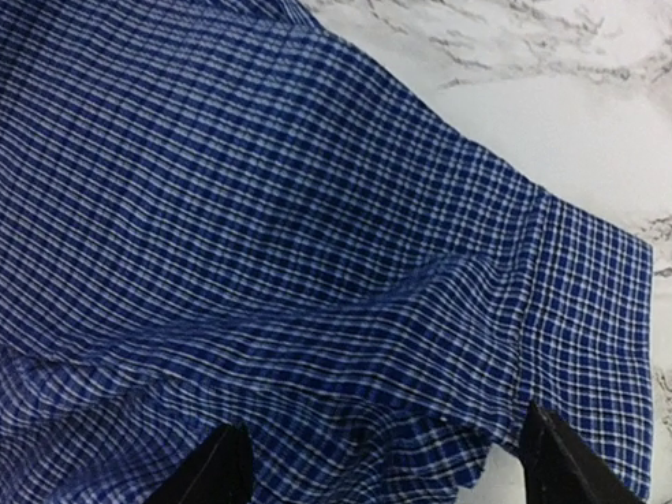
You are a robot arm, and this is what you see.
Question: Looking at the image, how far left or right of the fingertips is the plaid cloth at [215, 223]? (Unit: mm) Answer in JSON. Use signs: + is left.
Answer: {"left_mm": 58}

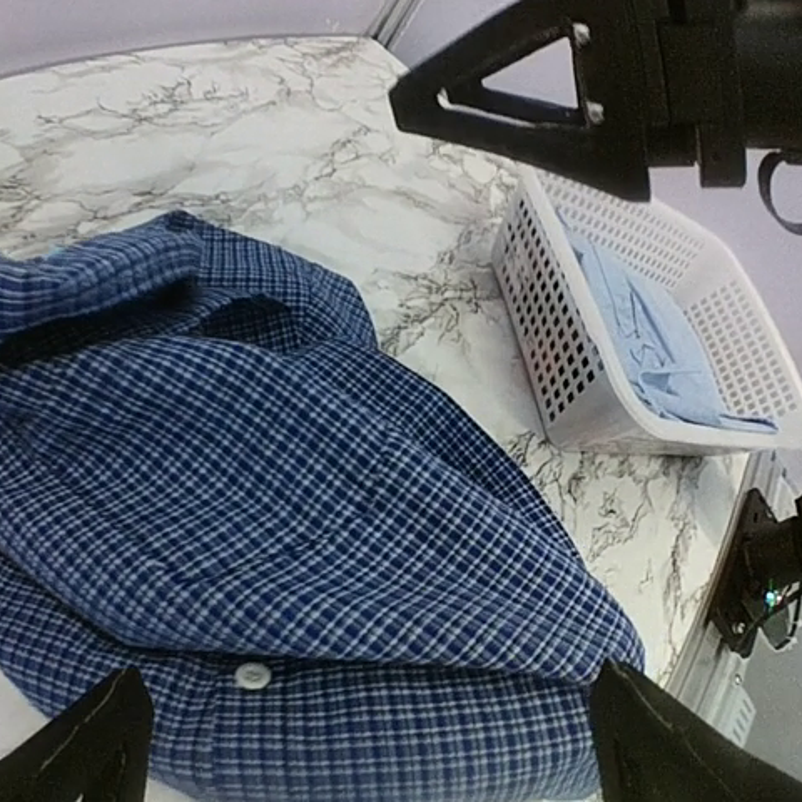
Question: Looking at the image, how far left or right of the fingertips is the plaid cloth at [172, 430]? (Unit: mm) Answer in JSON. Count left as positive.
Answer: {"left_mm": 73}

